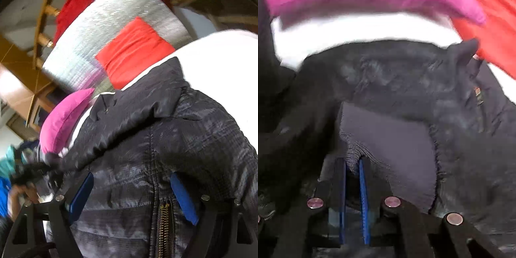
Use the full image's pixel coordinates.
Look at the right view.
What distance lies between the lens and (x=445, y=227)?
6.7 cm

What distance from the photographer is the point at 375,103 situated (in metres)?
0.19

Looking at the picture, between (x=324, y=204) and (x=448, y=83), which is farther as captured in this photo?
(x=448, y=83)

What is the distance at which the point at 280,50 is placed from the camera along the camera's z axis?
21.8cm

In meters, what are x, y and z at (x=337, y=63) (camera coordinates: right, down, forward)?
(-0.050, -0.068, 0.198)

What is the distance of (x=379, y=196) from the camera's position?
83mm

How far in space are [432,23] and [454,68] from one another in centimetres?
9.8

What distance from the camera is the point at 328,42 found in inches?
9.21

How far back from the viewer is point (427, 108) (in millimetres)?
212

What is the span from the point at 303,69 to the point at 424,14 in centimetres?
22.5

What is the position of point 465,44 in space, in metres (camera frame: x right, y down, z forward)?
(0.125, -0.124, 0.277)

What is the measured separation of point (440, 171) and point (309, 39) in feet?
0.71

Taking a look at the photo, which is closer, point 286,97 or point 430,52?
point 286,97

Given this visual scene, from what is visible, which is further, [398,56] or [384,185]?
[398,56]

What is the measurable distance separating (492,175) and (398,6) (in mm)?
242

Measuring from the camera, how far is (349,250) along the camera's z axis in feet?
0.40

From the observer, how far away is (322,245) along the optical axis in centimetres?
6.3
